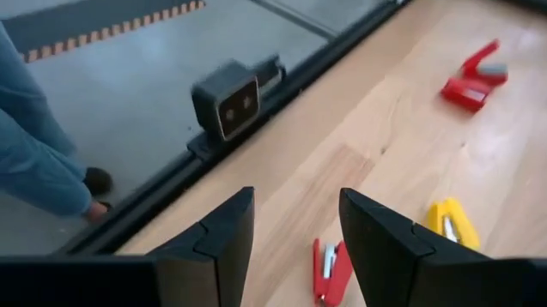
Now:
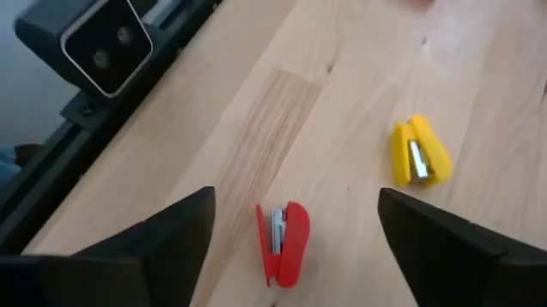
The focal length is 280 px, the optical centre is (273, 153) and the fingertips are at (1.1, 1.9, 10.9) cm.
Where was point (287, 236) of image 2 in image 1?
[337, 266]
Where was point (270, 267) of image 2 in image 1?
[319, 288]
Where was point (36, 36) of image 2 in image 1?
[203, 95]
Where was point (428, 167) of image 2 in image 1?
[459, 240]
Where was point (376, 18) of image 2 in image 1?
[424, 121]
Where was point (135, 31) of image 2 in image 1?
[253, 100]
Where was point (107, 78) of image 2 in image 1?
[228, 127]
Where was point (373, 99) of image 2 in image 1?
[415, 180]
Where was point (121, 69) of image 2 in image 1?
[237, 122]
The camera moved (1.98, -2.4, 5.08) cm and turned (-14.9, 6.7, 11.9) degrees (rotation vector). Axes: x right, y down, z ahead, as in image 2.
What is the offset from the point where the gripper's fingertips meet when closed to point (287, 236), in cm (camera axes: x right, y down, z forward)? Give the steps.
Match in image 1: (337, 266)
Lens distortion: small
Corrected for the turn = (337, 266) rotated by (14.9, -6.7, -11.9) degrees = (313, 176)
Disparity in y = 176 − 236 = -60 px
Pixels from centre = 176 − 153 = 23 px
Depth = (focal length × move down − pixels from centre × move ahead) / disparity = (280 × (-2.4) − 23 × 5.08) / (-60) = (-672 − 116.84) / (-60) = -788.84 / (-60) = 13.1 cm
Right of the camera = (x − centre x) × depth / focal length = (287 − 273) × 13.1 / 280 = 0.7 cm
Down from the camera = (y − centre y) × depth / focal length = (236 − 153) × 13.1 / 280 = 3.9 cm
Offset = (right, down, depth) − fingertips = (0.7, 3.9, 13.1) − (1.1, 1.9, 10.9) = (-0.4, 2.0, 2.2) cm
Between the fingers? no
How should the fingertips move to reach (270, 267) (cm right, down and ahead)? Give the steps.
Match in image 1: (319, 288)
Lens distortion: small
Corrected for the turn = (319, 288) rotated by (14.9, -6.7, -11.9) degrees = (301, 198)
Disparity in y = 198 − 267 = -69 px
Pixels from centre = 198 − 153 = 45 px
Depth = (focal length × move down − pixels from centre × move ahead) / disparity = (280 × (-2.4) − 45 × 5.08) / (-69) = (-672 − 228.6) / (-69) = -900.6 / (-69) = 13.1 cm
Right of the camera = (x − centre x) × depth / focal length = (270 − 273) × 13.1 / 280 = -0.1 cm
Down from the camera = (y − centre y) × depth / focal length = (267 − 153) × 13.1 / 280 = 5.3 cm
Offset = (right, down, depth) − fingertips = (-0.1, 5.3, 13.1) − (1.1, 1.9, 10.9) = (-1.2, 3.4, 2.2) cm
Between the fingers? no
